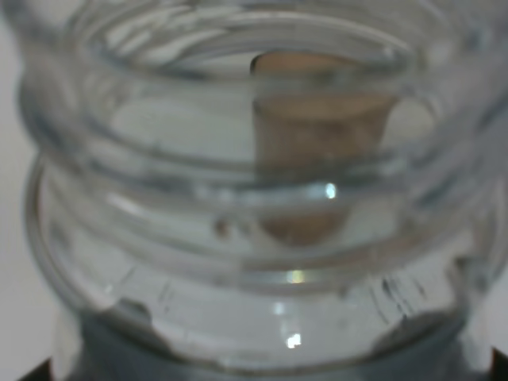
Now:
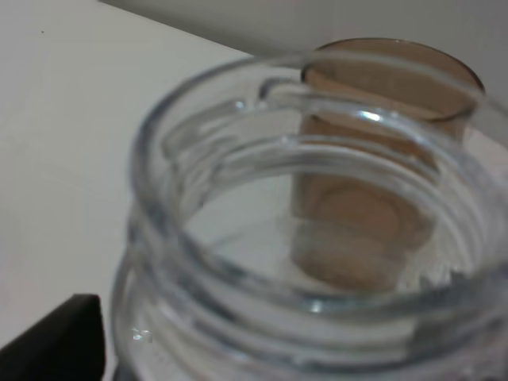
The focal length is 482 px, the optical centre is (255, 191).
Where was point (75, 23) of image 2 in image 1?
out of view
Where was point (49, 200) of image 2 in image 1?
[19, 184]
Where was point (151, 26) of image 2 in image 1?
out of view
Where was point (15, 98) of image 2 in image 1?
out of view
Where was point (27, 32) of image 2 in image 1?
out of view
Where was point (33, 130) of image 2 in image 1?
out of view
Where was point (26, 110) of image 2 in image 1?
out of view
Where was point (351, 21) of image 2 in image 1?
out of view
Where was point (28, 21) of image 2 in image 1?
out of view
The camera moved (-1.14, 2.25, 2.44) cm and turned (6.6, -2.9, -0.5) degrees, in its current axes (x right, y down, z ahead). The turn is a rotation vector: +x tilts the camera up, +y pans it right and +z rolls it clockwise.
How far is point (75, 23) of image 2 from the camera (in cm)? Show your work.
Match in image 1: out of view, so can't triangulate
Estimated depth ≈ 38.4 cm
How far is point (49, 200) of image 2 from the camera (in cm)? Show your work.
Match in image 1: (19, 184)
Lens distortion: small
Without the rotation = (19, 184) rotated by (-6.6, 2.9, 0.5) degrees = (47, 237)
Shift in y = 237 − 200 = 37 px
Pixels from centre = 237 − 191 = 46 px
Depth = (focal length × move down − pixels from centre × move ahead) / shift = (482 × 2.25 − 46 × 2.44) / 37 = (1084.5 − 112.24) / 37 = 972.26 / 37 = 26.3 cm
